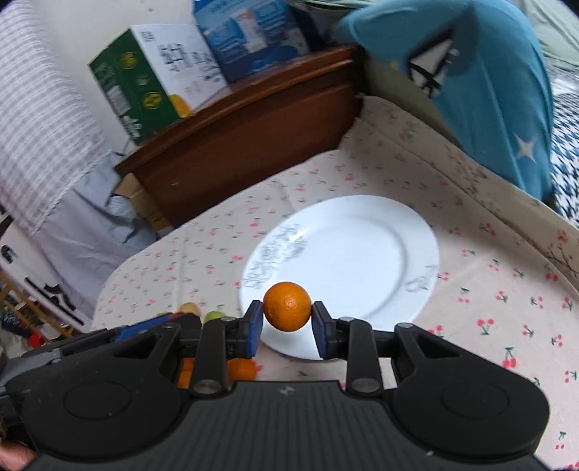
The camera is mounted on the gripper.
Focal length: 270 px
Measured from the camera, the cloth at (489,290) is 17.8cm away.
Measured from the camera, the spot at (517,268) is 17.3cm away.
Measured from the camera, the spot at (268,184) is 44.7cm away.
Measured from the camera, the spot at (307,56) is 40.6cm away.
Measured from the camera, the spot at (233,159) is 45.7cm away.
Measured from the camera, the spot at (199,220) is 46.0cm away.
